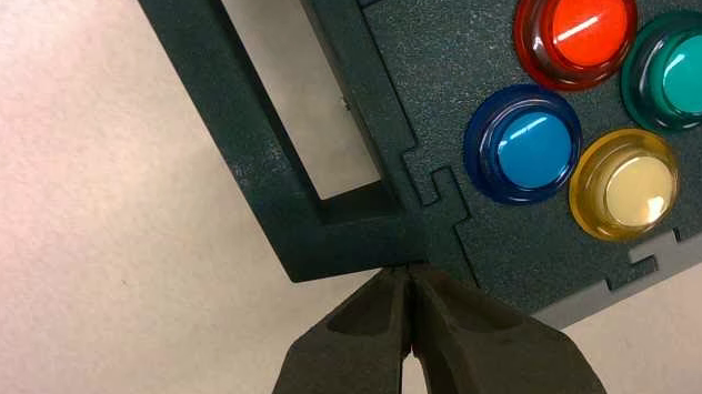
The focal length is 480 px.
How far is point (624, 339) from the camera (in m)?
0.26
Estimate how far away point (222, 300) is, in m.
0.22
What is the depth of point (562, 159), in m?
0.12
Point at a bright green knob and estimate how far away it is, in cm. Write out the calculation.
Location: (678, 77)
Opposite edges: (678, 12), (678, 129)
Span in the image = 129 − 12 = 117 px
Real span ≈ 3.0 cm
Distance = focal length × real span / span in the image = 480 × 3.0 / 117 = 12.3 cm
